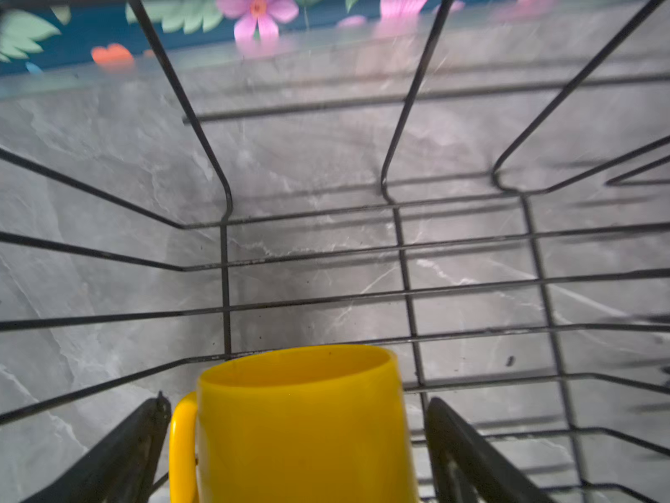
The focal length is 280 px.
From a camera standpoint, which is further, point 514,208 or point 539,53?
point 539,53

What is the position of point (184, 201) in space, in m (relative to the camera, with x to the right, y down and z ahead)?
(-0.110, -0.033, 0.190)

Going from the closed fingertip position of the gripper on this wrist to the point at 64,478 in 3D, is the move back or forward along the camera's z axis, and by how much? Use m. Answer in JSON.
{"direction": "back", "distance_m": 0.037}

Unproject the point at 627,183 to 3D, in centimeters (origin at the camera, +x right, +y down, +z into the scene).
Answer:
(20.2, -4.5, 23.0)

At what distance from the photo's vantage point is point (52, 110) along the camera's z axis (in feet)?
0.63

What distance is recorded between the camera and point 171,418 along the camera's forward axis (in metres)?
0.09

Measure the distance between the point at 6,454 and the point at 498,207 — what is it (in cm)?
35.9

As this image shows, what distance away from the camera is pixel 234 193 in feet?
0.64

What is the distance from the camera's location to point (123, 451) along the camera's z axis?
0.214 ft

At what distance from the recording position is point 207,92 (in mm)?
208

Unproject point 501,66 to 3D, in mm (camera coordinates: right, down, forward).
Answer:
(126, -134, 240)

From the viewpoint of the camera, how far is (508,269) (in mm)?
208

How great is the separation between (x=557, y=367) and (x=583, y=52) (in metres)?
0.22

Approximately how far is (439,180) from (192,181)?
0.588 feet

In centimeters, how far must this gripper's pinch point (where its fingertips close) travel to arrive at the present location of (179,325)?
12.2

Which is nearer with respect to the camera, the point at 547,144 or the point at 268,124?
the point at 268,124

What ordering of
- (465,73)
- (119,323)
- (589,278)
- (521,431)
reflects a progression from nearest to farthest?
(119,323) < (521,431) < (589,278) < (465,73)

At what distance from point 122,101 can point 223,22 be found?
10.2cm

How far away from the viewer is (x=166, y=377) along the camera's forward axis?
0.17 metres

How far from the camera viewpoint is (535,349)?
200 mm

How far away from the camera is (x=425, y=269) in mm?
201

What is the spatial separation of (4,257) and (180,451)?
0.676 feet

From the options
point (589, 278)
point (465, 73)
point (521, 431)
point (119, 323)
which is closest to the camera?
point (119, 323)

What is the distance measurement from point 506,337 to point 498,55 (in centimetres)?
20.0

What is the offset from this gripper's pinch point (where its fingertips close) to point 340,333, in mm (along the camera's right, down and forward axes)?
(17, -1, 93)

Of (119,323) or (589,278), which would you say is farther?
(589,278)

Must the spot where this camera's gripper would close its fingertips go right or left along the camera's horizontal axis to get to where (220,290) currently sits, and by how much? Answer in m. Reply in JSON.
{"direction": "left", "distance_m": 0.065}
